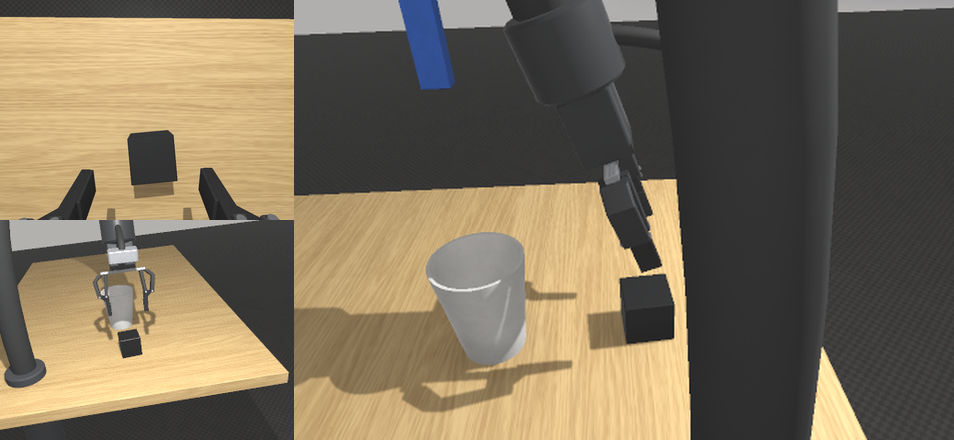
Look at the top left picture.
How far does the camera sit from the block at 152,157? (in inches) Maybe 7.5 inches.
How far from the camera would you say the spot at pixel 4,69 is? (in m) 0.234 metres from the camera.
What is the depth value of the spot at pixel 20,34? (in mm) 234 millimetres from the camera.
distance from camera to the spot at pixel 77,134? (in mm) Maybe 236 millimetres.
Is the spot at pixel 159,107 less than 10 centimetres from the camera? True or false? false
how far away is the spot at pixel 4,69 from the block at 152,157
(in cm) Best guess: 21.6 centimetres.
